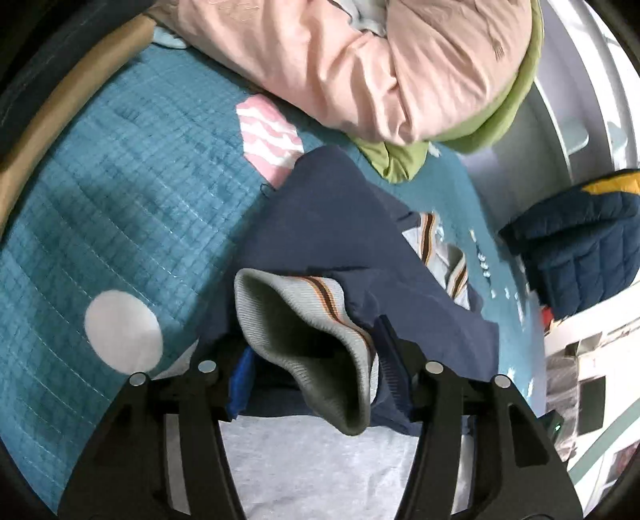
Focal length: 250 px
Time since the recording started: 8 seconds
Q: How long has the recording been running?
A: 8 seconds
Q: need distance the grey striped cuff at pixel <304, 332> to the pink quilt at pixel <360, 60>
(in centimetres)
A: 17.4 cm.
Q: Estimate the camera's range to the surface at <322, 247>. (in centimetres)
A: 14.5 cm.
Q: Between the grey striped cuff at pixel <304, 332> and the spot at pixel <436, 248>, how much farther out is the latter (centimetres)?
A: 16.7 cm.
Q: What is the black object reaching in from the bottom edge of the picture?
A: It is the black two-fingered gripper that the camera is mounted with.
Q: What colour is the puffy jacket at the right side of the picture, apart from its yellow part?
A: Navy blue
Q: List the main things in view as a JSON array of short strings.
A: ["navy garment with striped cuffs", "teal bedspread", "pink fabric", "green fabric", "puffy jacket", "black gripper"]
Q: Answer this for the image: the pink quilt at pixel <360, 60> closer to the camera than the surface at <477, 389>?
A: No.
